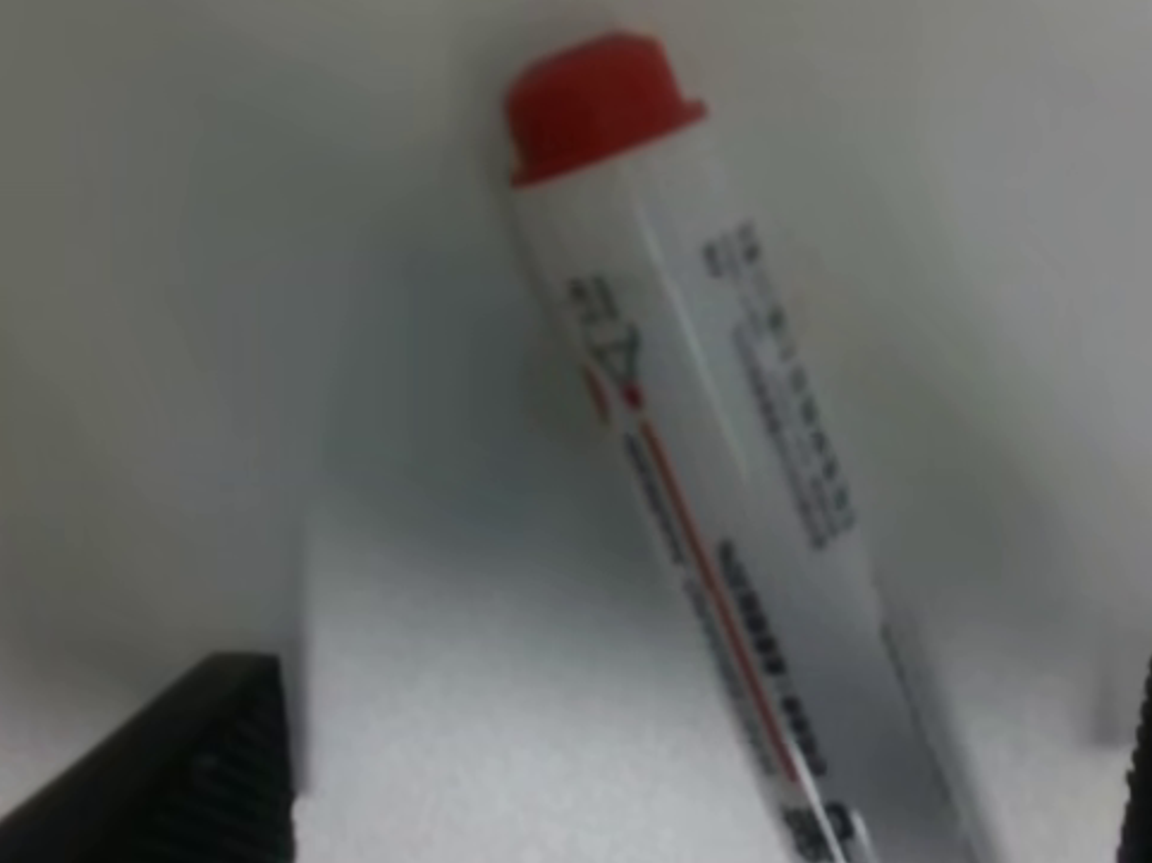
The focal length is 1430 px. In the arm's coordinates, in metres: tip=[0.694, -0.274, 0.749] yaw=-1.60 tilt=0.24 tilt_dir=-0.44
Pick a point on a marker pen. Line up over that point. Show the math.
Marker pen: pixel (725, 474)
Spot straight below the gripper: (726, 777)
Gap right in the image ~ -0.001 m
Gap up in the image ~ 0.028 m
Image right, in the arm's axes = (cos(yaw), sin(yaw)) = (cos(-1.60), sin(-1.60)) = (-0.029, -1.000)
Image up, in the arm's axes = (-sin(yaw), cos(yaw)) = (1.000, -0.029)
Move = gap right * image right + gap up * image up = -0.001 * (-0.029, -1.000) + 0.028 * (1.000, -0.029) = (0.028, 0.000) m
Goal = tip + move = (0.694, -0.274) + (0.028, 0.000) = (0.722, -0.274) m
Length of the move = sqrt(0.028**2 + 0.000**2) = 0.028 m
Lined up before moving (within 0.02 m)? 0.028 >= 0.02, so no
